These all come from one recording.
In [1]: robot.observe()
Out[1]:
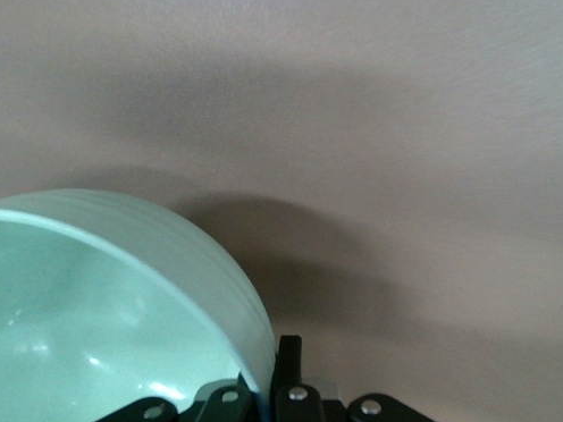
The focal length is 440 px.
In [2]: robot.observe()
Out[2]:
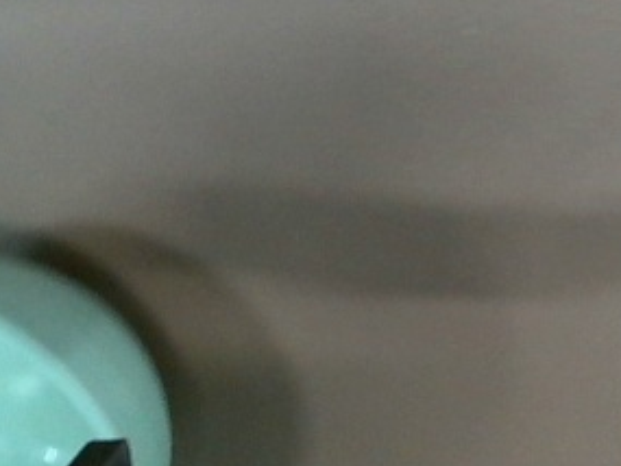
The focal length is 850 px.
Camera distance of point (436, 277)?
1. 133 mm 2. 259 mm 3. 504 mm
2
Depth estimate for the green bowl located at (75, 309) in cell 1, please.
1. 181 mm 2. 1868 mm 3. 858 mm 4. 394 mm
1
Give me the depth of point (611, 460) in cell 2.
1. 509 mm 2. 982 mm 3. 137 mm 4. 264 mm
4
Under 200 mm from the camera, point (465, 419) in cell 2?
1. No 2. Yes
1
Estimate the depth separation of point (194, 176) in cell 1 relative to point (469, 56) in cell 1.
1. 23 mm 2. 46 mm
2
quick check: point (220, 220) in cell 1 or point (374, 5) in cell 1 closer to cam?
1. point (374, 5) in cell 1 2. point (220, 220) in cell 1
1
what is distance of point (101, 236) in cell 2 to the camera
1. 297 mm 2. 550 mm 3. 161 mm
1
